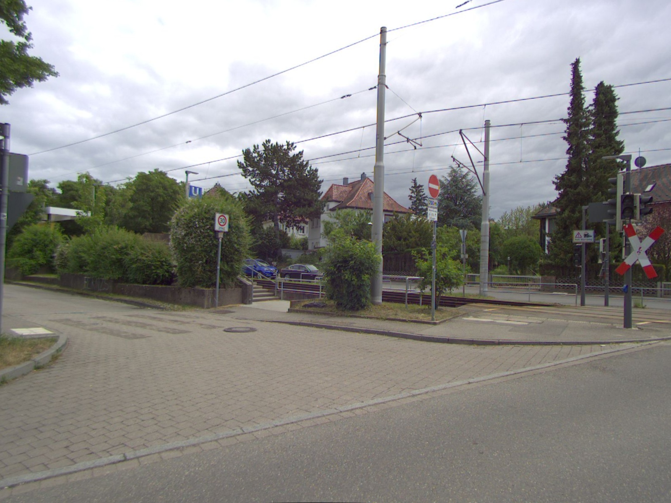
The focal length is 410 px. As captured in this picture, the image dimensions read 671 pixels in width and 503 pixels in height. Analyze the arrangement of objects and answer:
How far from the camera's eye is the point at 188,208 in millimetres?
14241

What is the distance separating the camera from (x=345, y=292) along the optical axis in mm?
12384

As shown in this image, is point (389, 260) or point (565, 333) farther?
point (389, 260)

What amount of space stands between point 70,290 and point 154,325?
1120 cm

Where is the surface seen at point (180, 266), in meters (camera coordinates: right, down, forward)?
(-5.58, 0.52, 14.68)

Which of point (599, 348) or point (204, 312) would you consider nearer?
point (599, 348)

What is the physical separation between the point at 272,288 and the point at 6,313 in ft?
31.1

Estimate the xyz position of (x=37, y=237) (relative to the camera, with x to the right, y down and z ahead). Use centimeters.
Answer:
(-1736, -80, 2342)

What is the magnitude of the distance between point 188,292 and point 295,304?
159 inches

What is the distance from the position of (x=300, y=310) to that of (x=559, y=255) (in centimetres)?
2442

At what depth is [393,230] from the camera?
131 feet

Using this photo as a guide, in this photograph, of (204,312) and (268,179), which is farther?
(268,179)

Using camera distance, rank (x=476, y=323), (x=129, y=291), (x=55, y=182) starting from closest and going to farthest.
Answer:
1. (x=476, y=323)
2. (x=129, y=291)
3. (x=55, y=182)

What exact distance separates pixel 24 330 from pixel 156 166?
76.3 metres

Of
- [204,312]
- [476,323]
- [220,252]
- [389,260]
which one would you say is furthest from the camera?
[389,260]

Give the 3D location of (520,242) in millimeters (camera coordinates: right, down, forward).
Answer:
(16881, -814, 38504)

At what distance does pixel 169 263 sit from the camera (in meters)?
17.4

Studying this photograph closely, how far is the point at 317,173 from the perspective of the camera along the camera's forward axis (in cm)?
5249

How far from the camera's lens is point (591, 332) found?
29.8ft

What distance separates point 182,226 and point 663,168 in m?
45.9

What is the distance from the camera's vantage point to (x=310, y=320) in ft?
34.8

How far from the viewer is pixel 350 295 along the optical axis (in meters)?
12.3

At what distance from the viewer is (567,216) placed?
29251 millimetres
